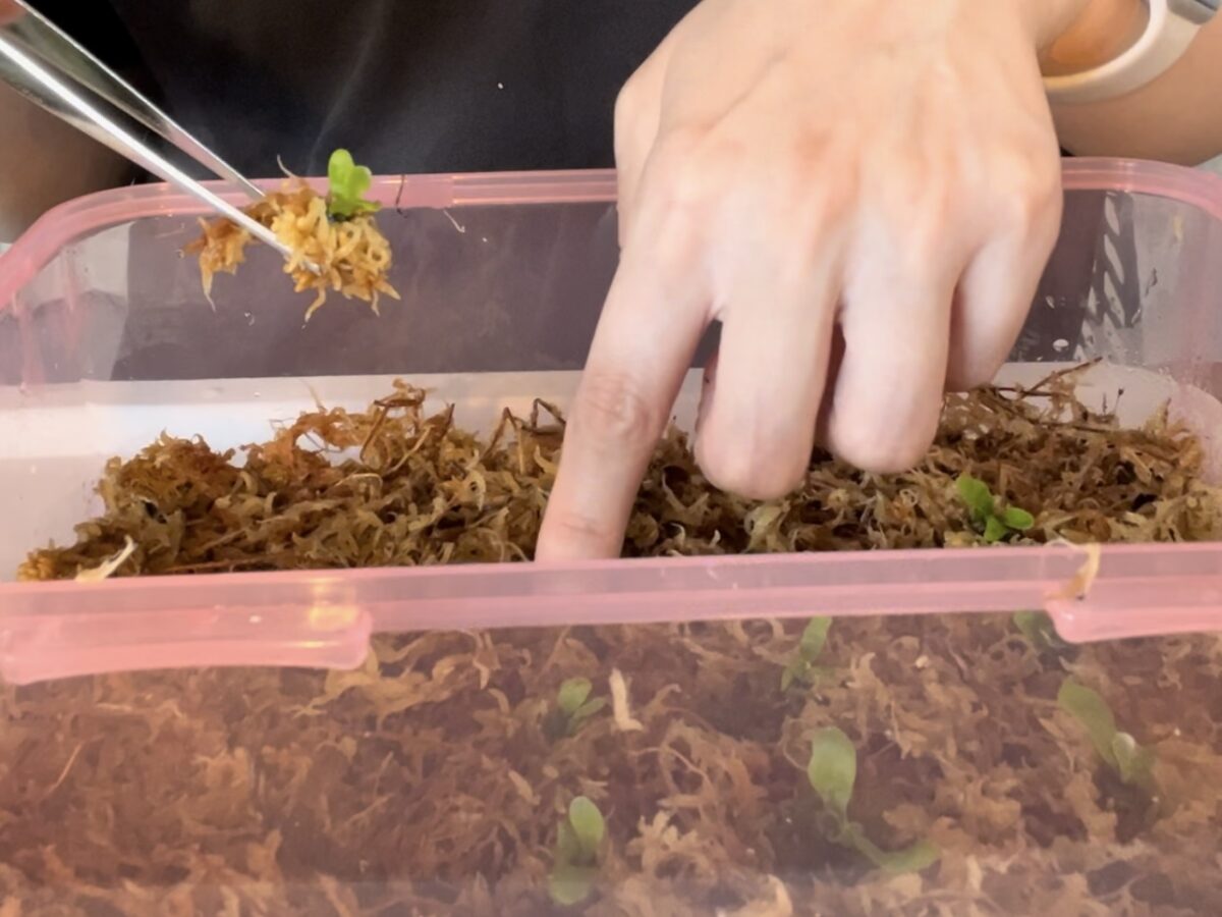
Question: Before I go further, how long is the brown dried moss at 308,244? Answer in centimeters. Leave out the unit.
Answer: 3.4

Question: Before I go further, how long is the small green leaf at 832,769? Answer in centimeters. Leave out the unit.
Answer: 1.4

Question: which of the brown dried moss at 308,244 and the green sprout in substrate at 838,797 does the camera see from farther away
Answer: brown dried moss

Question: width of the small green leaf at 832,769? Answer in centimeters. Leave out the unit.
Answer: 0.7

